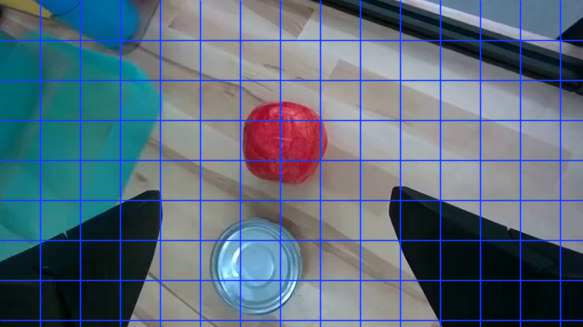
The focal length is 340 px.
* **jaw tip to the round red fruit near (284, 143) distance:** 17.6 cm
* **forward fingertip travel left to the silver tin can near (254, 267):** 15.8 cm
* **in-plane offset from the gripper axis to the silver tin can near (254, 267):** left 0.8 cm and down 15.2 cm
